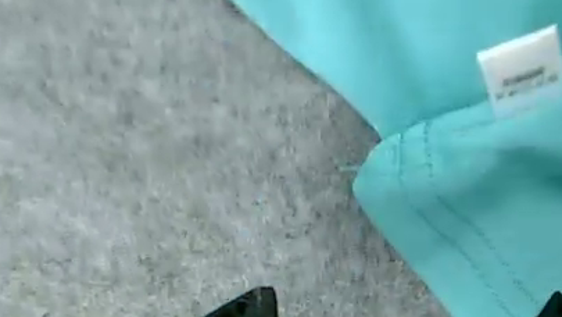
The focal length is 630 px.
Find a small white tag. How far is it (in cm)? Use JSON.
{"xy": [529, 64], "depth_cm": 13.5}
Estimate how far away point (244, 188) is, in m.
0.16
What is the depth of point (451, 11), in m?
0.14
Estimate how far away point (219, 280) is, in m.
0.16
